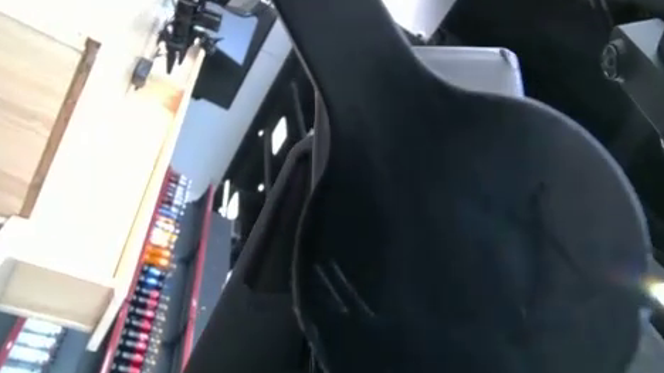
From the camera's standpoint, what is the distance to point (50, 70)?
0.634 m

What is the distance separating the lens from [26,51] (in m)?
0.618

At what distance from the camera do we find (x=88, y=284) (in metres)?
0.820

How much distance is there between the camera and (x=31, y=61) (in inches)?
24.58
